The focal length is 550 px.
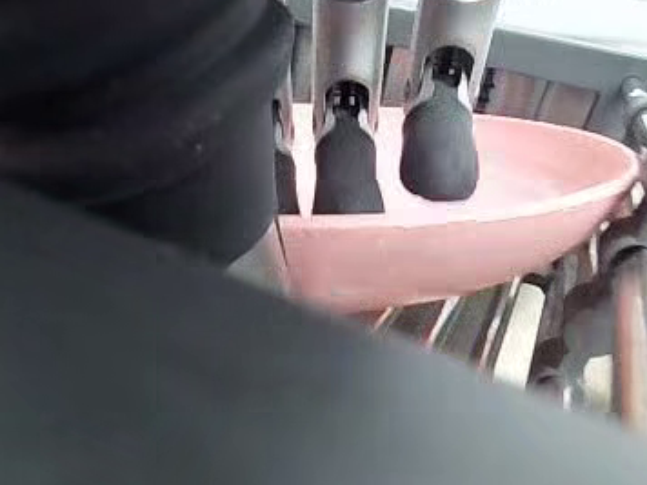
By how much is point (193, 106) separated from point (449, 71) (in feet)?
0.361

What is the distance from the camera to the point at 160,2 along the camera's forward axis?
5.8 cm

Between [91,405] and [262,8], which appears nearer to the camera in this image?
[91,405]

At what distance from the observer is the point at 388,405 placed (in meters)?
0.065

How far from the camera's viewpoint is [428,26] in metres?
0.156

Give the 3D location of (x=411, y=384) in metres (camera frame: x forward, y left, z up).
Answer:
(0.067, -0.011, -0.017)

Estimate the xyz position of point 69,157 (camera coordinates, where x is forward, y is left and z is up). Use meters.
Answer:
(0.065, 0.031, 0.011)

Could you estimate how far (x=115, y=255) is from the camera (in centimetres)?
6.5

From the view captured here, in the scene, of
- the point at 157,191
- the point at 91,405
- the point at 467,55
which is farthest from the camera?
the point at 467,55

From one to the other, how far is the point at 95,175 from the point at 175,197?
10 millimetres

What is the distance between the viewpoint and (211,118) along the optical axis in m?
0.068

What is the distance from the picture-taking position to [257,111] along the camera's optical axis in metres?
0.074

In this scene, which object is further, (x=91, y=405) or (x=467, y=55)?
(x=467, y=55)

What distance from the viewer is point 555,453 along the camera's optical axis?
0.221 feet

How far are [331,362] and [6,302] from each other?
0.042m

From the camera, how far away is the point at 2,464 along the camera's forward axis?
0.143 ft
